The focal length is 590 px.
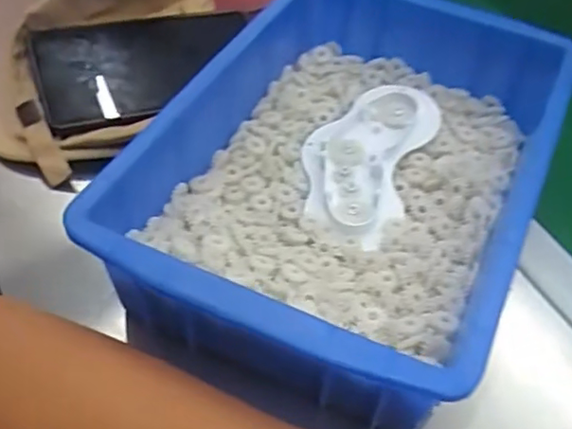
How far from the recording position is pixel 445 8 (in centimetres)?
43.2

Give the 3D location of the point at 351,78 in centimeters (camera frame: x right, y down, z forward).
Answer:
(5.1, -10.4, 46.2)

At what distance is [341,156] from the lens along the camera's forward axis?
0.40 m

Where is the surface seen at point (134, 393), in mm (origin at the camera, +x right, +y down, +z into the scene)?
(-66, 78, 255)

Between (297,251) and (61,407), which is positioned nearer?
(61,407)

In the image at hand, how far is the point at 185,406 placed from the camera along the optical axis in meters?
0.26

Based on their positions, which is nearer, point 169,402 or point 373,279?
point 169,402

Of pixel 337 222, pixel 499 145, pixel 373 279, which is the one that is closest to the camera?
pixel 373 279

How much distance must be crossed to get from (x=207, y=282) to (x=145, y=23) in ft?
0.95

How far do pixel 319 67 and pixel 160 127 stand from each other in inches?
7.01

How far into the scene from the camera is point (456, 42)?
17.32 inches

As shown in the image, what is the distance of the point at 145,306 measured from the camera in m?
0.32

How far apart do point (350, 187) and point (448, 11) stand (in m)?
0.15

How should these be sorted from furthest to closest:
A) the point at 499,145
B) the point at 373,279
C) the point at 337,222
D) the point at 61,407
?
the point at 499,145 → the point at 337,222 → the point at 373,279 → the point at 61,407

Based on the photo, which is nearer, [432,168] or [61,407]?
[61,407]

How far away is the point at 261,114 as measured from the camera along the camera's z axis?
16.73 inches

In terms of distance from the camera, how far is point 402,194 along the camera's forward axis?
39.0 cm

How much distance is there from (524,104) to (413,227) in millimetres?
146

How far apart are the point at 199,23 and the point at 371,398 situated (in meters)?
0.34

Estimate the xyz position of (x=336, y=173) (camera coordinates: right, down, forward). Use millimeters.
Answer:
(34, -27, 394)

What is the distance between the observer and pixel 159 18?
0.48 m

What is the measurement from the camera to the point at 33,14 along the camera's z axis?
1.450 ft

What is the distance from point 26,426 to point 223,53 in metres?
0.24
